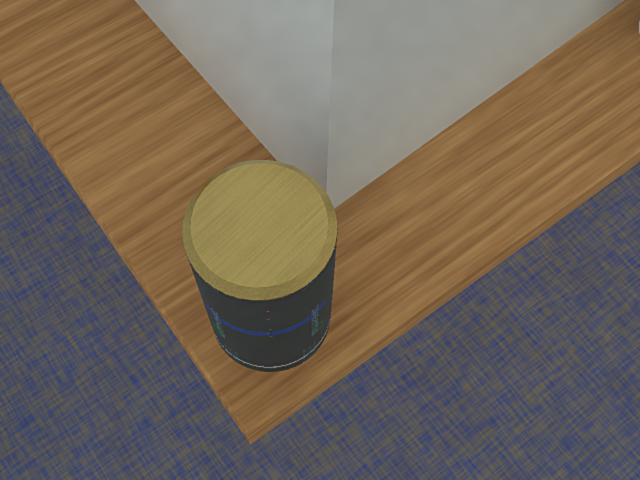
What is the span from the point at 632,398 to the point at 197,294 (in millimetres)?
831

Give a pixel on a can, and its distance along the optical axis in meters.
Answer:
(264,261), 0.334 meters

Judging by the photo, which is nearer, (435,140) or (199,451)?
(435,140)

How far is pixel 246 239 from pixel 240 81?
15.2 centimetres

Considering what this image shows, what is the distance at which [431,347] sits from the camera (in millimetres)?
1126

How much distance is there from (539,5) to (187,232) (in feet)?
0.81

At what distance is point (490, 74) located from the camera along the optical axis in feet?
1.59

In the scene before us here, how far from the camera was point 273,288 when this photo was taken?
33.0 centimetres

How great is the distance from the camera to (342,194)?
472 mm

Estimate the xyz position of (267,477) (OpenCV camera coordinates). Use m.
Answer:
(-0.068, 0.309, 1.052)

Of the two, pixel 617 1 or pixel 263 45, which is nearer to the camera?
pixel 263 45

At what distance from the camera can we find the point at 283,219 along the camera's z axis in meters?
0.34

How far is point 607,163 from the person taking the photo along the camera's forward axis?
495 millimetres

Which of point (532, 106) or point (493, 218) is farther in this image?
point (532, 106)

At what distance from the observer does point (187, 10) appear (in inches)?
18.20

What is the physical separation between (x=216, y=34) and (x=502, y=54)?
0.543ft

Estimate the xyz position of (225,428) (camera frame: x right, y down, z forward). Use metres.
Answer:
(-0.126, 0.251, 1.077)

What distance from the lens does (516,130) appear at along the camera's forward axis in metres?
0.50
